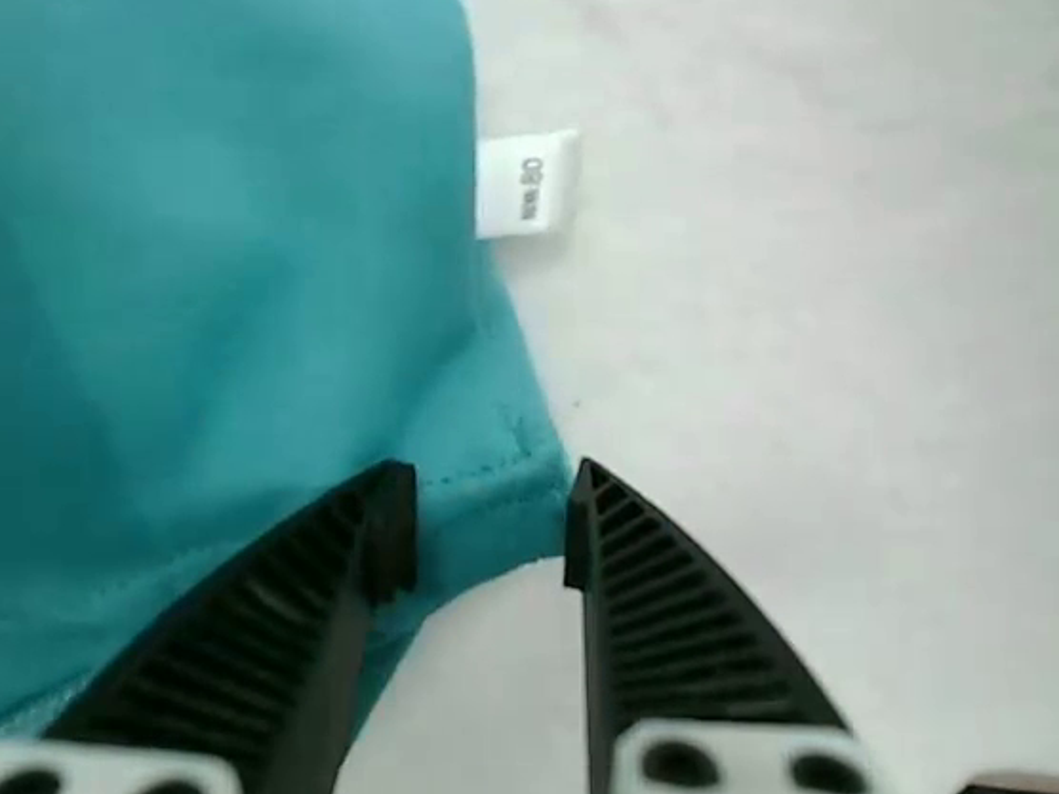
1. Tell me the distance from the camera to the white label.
13 centimeters.
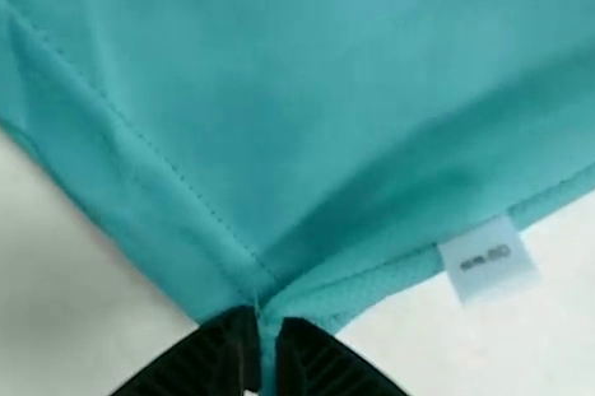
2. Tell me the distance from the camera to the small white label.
14 centimeters.
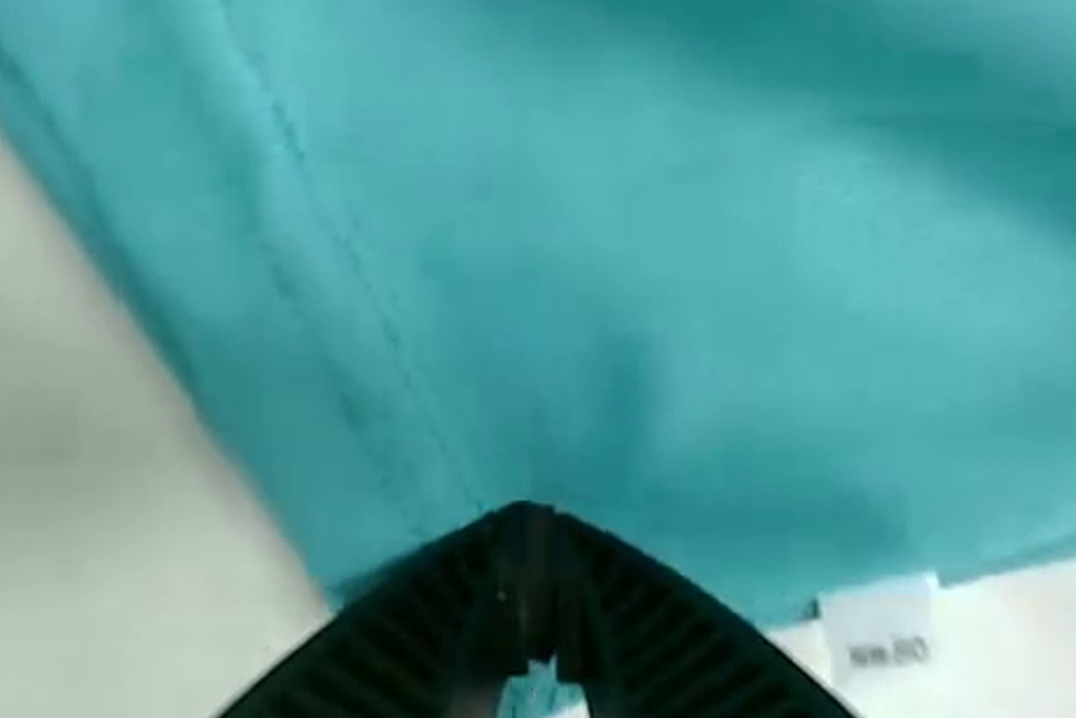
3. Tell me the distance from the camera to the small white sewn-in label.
13 centimeters.
